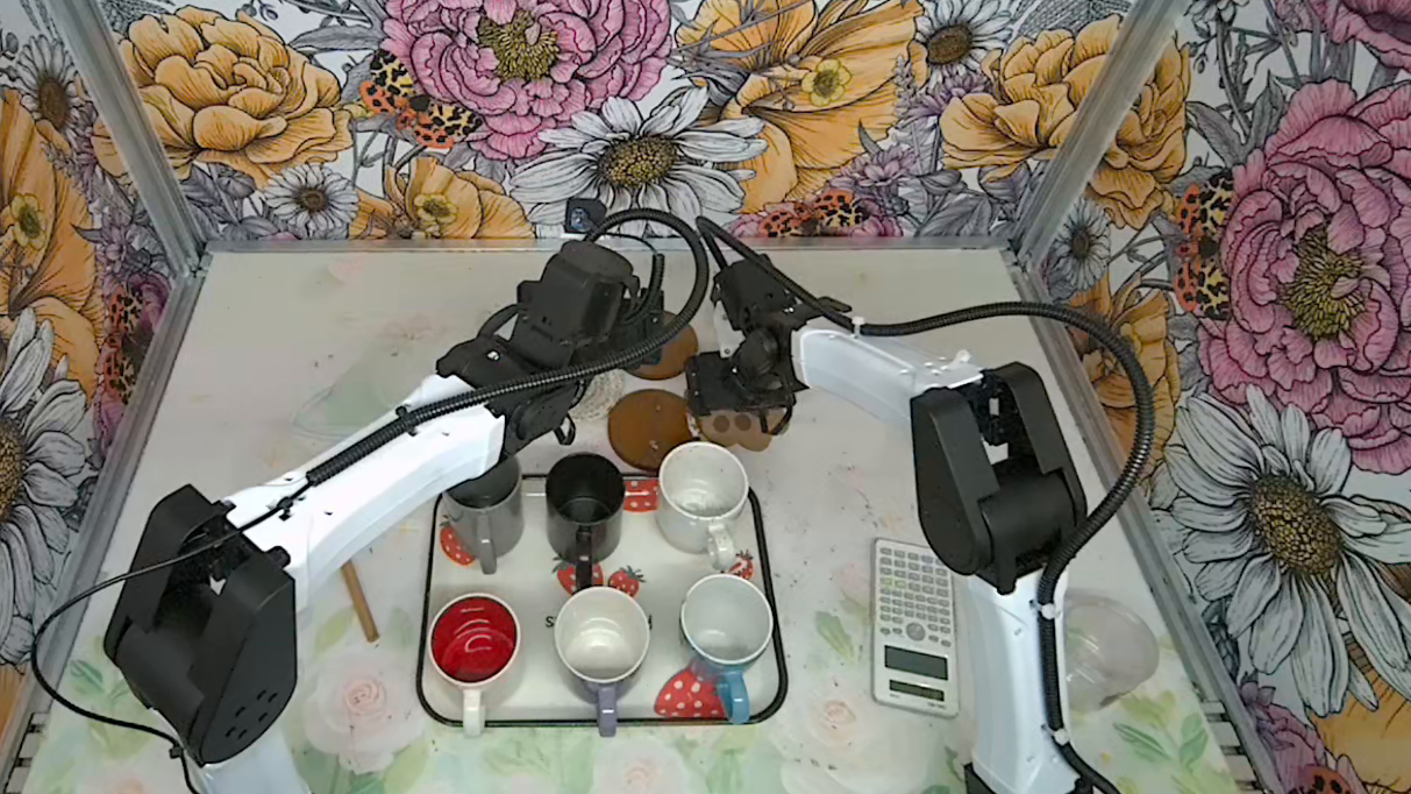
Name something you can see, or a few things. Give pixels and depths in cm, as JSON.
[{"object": "white strawberry tray", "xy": [647, 626], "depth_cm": 80.3}, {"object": "red inside white mug", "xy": [474, 639], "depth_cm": 86.0}, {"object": "white mug blue handle", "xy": [722, 617], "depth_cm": 86.6}, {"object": "white mug purple handle", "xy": [600, 635], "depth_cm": 87.8}]
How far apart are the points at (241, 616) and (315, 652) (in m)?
0.476
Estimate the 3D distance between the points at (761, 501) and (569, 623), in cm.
27.4
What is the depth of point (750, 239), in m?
1.305
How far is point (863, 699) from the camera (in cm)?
84.8
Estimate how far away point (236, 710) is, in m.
0.466
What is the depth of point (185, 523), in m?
0.469
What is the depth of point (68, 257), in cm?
98.6
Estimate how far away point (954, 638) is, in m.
0.876
